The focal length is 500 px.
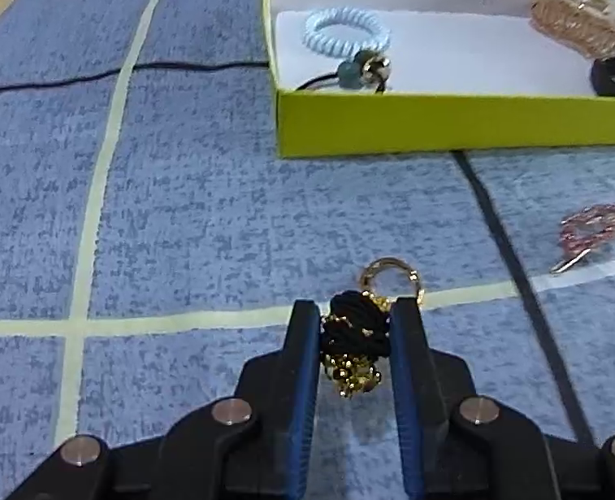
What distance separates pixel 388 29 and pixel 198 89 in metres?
0.121

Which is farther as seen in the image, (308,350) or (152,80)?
(152,80)

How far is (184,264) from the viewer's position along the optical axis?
7.06 inches

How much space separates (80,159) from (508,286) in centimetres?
19.0

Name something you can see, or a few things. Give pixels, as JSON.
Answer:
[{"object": "gold ring", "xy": [390, 277]}]

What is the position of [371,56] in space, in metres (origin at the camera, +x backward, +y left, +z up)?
(-0.233, -0.031, 0.096)

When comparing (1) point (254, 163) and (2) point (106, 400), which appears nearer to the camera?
(2) point (106, 400)

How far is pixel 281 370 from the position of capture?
9.2 cm

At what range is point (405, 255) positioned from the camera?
0.184m

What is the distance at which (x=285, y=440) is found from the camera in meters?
0.075

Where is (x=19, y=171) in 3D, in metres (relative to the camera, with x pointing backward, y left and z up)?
(-0.206, 0.136, 0.032)

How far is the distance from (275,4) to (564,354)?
0.869 ft

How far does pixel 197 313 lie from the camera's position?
167mm

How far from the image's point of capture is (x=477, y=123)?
8.13 inches

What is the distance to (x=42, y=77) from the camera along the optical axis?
25.3 cm

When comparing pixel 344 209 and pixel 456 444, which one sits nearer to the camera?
pixel 456 444

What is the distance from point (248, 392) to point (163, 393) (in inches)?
2.90

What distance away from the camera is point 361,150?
0.213 meters
